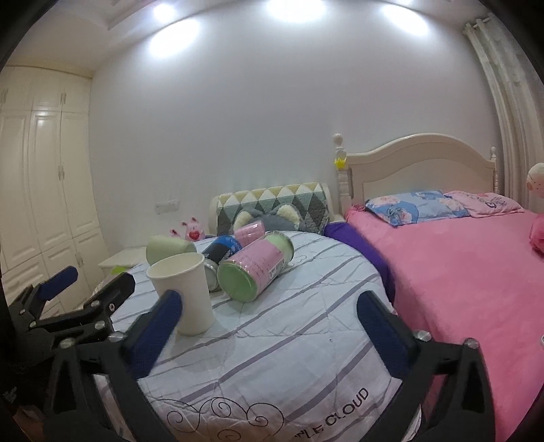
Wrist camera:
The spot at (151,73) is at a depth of 114 cm.
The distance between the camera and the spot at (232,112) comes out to 122 cm.
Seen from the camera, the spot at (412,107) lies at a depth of 105 cm.
